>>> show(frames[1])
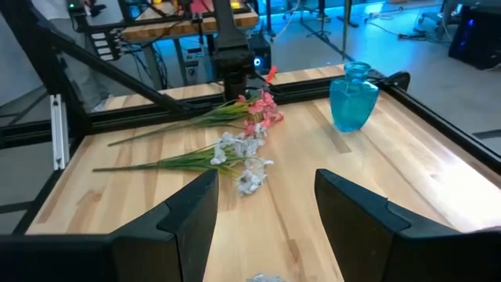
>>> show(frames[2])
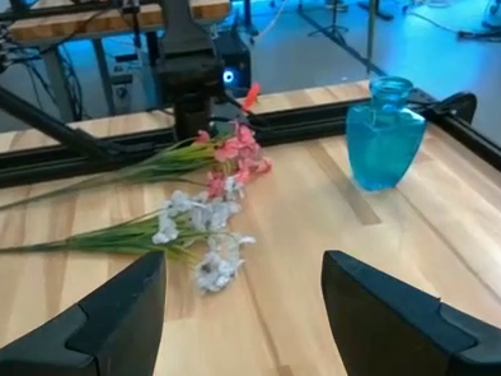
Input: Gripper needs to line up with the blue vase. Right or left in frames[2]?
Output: right
